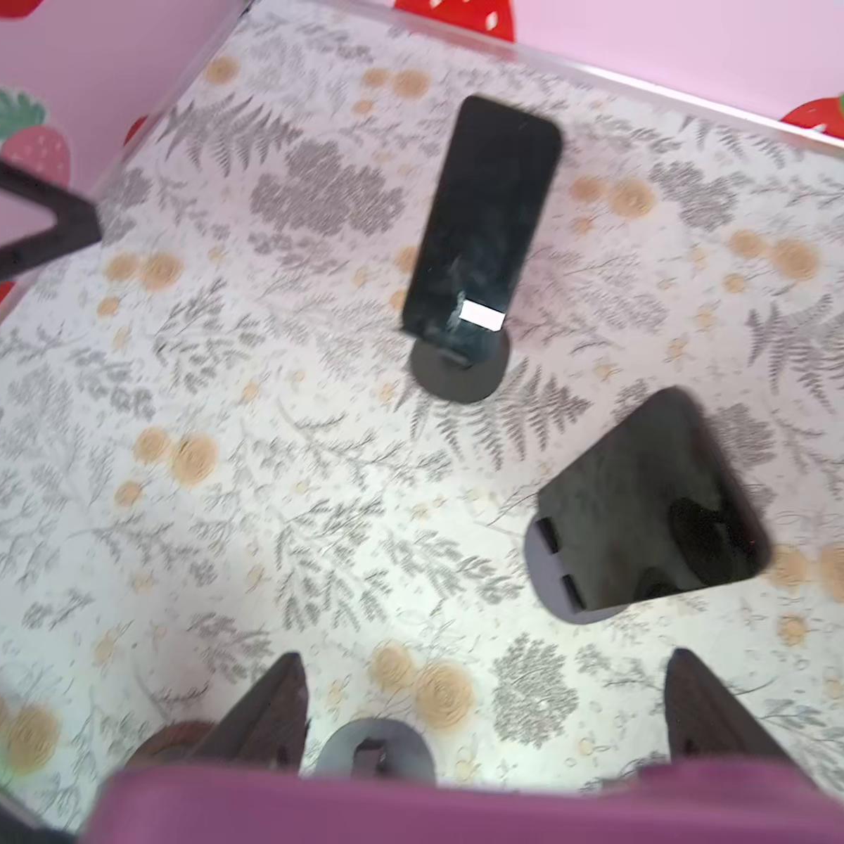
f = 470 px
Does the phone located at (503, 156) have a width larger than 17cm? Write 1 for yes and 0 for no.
0
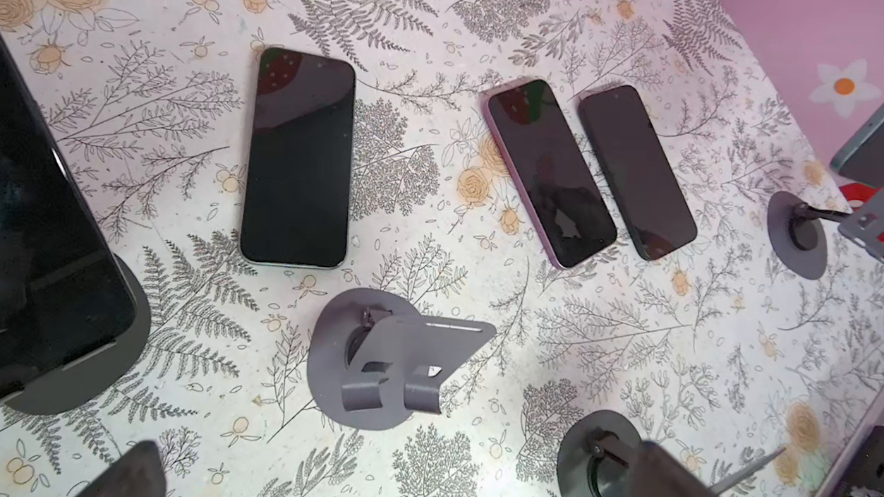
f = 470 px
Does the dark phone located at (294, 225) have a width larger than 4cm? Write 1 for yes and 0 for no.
1
